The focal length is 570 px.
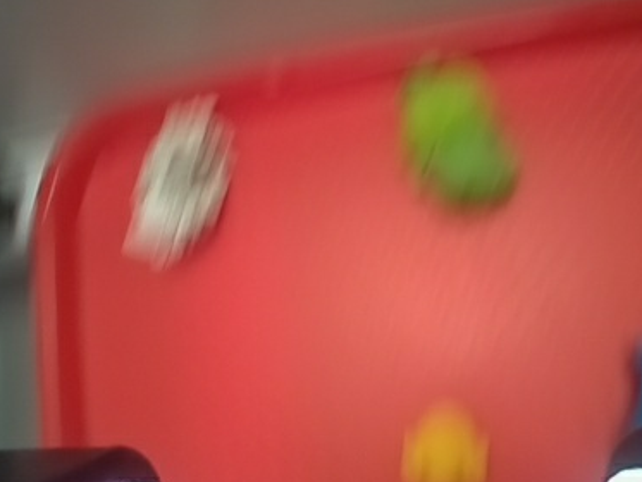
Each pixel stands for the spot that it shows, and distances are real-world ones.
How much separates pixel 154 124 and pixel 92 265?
0.261 feet

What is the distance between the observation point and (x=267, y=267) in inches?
10.85

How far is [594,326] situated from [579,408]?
1.46 inches

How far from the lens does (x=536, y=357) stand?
0.794 feet

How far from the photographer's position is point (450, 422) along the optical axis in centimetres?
23.9

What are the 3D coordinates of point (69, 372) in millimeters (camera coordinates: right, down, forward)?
(-125, 65, 284)

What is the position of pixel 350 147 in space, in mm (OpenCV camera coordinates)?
(14, -46, 280)

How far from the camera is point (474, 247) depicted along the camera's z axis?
10.14 inches

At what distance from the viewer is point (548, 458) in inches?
9.14

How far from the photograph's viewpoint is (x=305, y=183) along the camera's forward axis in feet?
0.920

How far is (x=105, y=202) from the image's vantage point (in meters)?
0.302

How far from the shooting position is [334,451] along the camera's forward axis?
251 mm

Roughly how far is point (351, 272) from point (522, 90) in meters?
0.119

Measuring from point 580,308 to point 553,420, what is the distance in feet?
0.167

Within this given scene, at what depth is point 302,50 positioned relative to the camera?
0.971ft

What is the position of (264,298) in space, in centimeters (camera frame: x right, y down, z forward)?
(-2.7, 2.7, 27.3)

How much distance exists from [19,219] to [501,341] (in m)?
0.262

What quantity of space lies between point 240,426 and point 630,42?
0.260m
